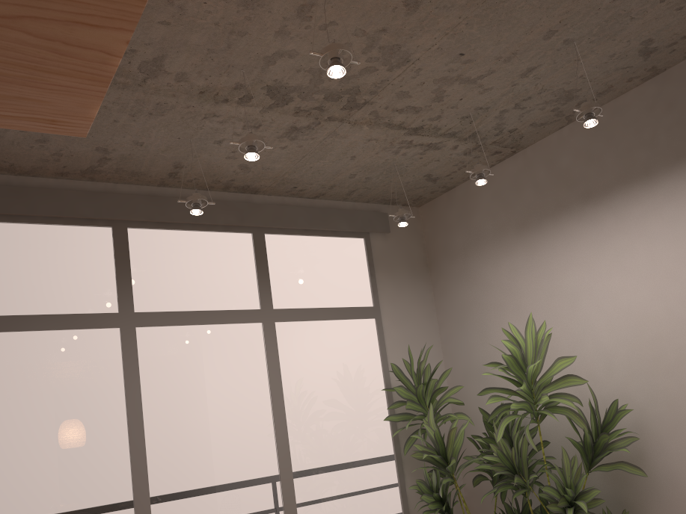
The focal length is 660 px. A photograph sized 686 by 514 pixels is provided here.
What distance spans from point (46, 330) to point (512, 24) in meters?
3.20

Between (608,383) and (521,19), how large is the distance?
237 cm

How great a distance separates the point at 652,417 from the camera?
13.1 feet

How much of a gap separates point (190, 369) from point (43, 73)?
9.65 ft

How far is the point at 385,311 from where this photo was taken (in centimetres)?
549

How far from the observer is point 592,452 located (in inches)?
152

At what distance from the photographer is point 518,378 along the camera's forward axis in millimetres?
3905

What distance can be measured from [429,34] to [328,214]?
2.26m

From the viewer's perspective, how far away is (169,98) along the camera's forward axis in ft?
11.9

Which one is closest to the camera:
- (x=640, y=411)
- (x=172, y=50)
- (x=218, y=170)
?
(x=172, y=50)

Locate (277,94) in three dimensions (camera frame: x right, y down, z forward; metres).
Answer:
(-0.36, -0.88, 3.71)

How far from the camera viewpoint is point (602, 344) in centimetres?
431

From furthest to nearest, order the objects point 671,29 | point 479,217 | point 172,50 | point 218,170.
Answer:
point 479,217 > point 218,170 > point 671,29 > point 172,50

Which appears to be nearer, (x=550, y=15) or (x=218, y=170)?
(x=550, y=15)

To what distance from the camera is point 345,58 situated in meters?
3.45

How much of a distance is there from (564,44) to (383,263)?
8.15 feet

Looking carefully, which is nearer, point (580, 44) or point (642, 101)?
point (580, 44)

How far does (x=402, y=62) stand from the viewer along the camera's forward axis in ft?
11.7

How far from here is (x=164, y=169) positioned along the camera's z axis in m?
4.48

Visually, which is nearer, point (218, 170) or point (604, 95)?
point (604, 95)

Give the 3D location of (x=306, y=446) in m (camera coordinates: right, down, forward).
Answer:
(-0.27, 1.39, 4.77)

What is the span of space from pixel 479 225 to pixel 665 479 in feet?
7.64

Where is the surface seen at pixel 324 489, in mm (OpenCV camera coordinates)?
(-140, 1713, 4737)
